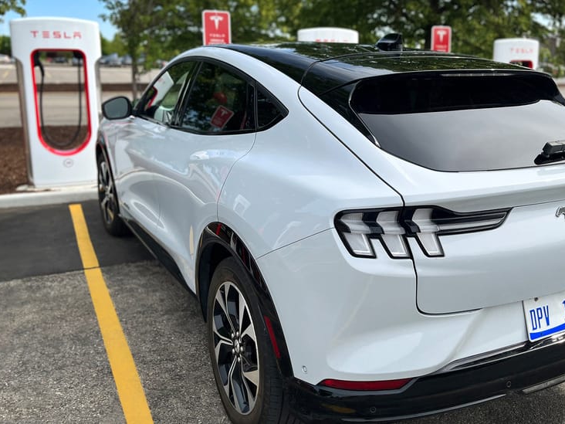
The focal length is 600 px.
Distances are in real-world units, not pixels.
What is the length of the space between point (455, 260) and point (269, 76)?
4.29ft

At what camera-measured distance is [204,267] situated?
3014 millimetres

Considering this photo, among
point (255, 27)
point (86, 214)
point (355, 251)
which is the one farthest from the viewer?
point (255, 27)

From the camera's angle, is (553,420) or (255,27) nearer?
(553,420)

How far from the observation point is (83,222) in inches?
253

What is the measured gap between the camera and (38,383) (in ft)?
10.7

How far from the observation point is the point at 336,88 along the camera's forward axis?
243 centimetres

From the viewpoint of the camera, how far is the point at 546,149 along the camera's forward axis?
90.9 inches

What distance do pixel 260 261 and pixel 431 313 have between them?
0.68 metres

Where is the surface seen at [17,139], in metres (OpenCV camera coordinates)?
(-5.15, -1.41, 12.08)

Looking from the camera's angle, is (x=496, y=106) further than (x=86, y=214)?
No

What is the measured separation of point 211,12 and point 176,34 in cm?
433

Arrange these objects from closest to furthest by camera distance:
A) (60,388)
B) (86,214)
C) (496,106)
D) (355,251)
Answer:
(355,251) < (496,106) < (60,388) < (86,214)

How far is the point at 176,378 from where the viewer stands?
3.29 metres

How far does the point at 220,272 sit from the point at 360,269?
940 mm

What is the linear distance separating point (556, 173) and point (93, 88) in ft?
22.6

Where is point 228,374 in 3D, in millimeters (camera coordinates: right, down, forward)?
(-246, 747, 2798)

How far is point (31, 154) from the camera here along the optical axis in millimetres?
7784

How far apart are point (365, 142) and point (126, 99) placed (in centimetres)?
299

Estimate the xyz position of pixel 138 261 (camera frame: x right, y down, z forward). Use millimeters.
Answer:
(-1217, 419, 5194)

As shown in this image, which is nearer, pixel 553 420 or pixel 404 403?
pixel 404 403

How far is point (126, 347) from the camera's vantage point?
3650 millimetres

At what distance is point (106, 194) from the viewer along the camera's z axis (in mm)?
5570
